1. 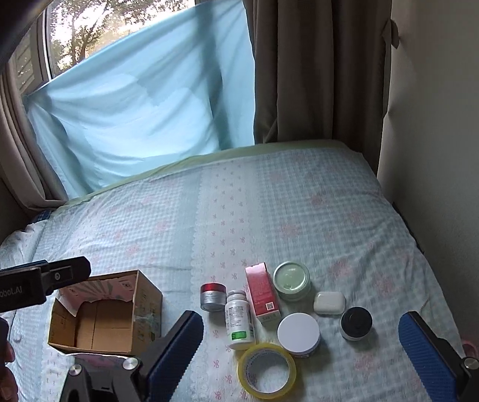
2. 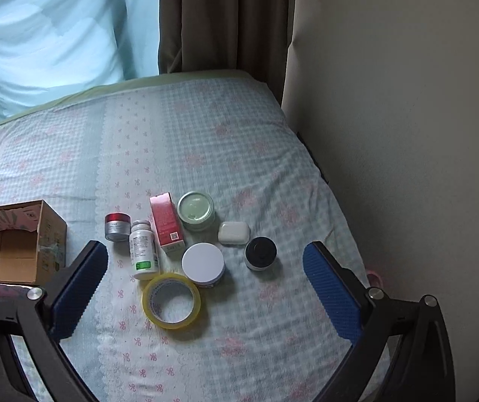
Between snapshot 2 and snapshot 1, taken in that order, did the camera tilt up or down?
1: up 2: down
1
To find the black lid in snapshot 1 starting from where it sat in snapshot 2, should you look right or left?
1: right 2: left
1
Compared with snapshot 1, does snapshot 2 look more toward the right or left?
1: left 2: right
2
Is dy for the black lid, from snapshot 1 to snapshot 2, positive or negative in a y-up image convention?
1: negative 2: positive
2
